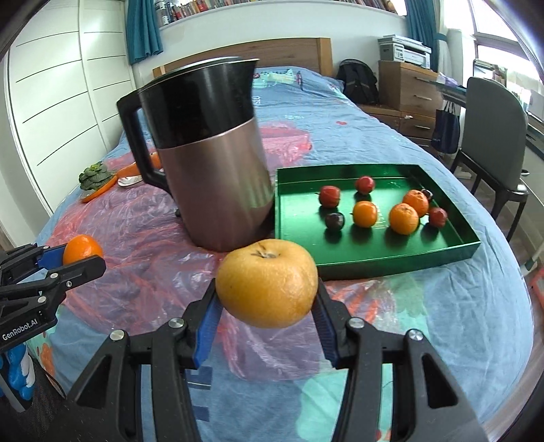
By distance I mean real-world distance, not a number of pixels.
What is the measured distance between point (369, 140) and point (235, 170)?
1.589 feet

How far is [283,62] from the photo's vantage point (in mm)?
1298

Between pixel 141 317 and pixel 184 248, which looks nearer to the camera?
pixel 141 317

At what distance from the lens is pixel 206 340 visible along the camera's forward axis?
0.258ft

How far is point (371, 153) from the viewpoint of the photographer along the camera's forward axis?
436 millimetres

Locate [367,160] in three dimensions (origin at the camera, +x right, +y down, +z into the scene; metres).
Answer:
(0.225, -0.150, 0.409)

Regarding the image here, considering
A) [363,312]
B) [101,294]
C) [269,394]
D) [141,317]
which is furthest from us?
[101,294]

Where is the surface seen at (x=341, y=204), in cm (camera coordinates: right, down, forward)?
(12.1, -3.7, 31.6)

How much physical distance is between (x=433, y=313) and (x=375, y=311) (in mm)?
77

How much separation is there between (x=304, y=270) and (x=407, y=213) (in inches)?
8.72

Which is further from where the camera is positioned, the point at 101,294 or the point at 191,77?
the point at 101,294

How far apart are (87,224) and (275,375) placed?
1.784 ft

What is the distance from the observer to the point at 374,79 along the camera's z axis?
48.56 inches

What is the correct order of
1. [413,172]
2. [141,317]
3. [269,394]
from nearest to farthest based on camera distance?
[269,394], [141,317], [413,172]

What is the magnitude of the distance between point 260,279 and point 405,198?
0.288 m

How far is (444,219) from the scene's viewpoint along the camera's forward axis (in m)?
0.226

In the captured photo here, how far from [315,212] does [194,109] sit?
223mm

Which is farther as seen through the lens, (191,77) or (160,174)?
(160,174)

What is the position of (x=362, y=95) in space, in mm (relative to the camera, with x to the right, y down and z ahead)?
(768, -1054, 1282)

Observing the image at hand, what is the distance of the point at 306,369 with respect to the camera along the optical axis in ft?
0.499

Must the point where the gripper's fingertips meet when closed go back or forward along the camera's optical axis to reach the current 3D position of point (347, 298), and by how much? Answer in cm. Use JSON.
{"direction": "forward", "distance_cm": 6.7}

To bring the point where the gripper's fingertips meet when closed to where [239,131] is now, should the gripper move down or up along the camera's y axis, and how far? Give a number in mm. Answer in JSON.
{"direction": "up", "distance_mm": 138}

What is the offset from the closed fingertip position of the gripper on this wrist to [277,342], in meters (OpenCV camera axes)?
(0.010, 0.070, 0.045)

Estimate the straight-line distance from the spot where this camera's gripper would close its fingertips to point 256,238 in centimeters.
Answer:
16.0

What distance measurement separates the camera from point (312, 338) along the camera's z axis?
0.173 m

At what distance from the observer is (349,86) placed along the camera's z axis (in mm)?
1266

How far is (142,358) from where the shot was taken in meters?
0.061
